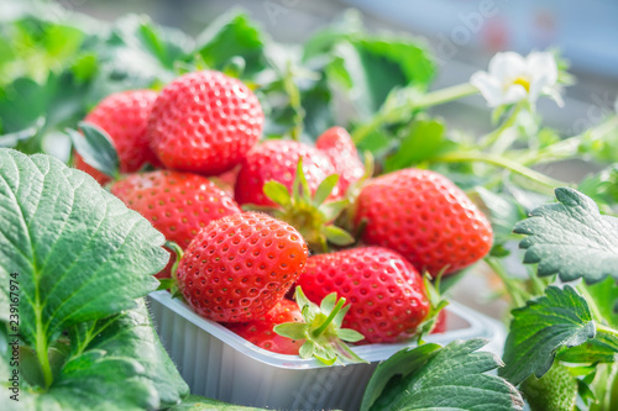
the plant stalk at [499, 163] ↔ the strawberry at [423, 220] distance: 3 inches.
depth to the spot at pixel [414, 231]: 14 inches.
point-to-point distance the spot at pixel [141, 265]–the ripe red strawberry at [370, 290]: 3 inches.
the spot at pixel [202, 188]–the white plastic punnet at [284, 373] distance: 3 inches.
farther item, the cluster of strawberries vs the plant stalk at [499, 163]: The plant stalk.
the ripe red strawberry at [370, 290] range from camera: 13 inches.
